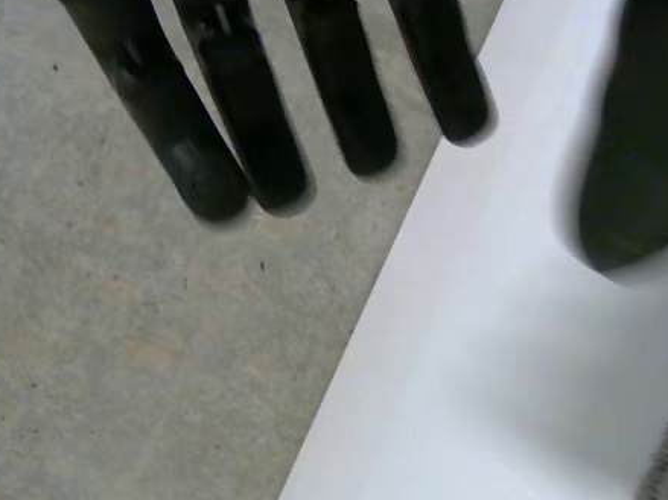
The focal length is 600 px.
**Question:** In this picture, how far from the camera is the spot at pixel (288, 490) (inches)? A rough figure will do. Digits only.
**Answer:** 20

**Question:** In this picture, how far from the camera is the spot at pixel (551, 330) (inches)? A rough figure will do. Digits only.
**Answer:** 10

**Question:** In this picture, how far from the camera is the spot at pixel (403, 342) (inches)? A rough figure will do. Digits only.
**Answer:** 17

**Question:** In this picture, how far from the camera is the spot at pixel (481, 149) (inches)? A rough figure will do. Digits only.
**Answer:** 18

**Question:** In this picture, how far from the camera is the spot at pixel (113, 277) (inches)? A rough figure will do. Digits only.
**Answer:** 20

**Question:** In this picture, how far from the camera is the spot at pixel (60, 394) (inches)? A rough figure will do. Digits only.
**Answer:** 20

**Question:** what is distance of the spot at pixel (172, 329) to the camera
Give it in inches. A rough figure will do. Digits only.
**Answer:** 20

